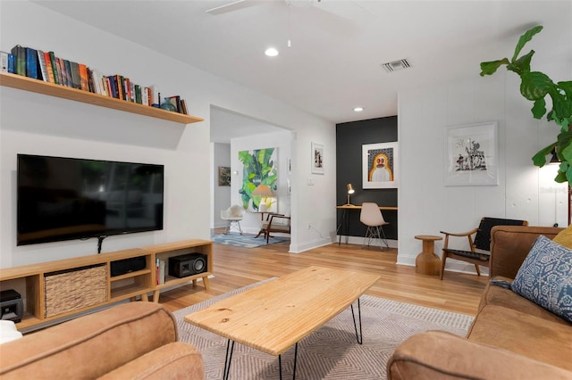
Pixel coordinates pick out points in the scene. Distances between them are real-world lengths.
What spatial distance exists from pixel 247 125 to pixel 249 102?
7.45ft

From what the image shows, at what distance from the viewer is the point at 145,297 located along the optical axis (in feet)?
9.30

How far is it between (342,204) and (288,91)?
2941mm

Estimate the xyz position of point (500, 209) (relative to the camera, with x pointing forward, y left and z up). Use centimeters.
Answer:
(391, -273, -25)

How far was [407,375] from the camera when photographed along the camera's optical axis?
2.14 ft

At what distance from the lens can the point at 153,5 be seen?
2.46 m

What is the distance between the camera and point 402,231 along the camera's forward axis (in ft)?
15.2

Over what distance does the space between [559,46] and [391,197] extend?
3363mm

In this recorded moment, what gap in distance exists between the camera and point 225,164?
9.23 metres

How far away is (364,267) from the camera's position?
436 centimetres

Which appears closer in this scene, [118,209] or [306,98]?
[118,209]

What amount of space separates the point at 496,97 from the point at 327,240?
3.78m

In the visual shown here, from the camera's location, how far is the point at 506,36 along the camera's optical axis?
2.89m

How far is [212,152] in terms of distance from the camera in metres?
8.87

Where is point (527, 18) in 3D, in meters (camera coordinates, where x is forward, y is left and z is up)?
(2.59, -2.04, 1.46)

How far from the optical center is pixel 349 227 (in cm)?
649

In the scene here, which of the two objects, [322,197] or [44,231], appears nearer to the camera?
[44,231]

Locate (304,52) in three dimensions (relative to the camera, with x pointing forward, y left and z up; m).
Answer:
(3.23, -0.19, 1.45)

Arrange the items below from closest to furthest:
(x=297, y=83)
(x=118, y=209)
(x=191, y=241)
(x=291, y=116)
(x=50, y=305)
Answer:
(x=50, y=305) → (x=118, y=209) → (x=191, y=241) → (x=297, y=83) → (x=291, y=116)

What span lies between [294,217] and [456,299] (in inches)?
119

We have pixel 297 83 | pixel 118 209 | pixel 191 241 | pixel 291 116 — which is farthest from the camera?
pixel 291 116

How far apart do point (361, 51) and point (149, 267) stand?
3019 millimetres
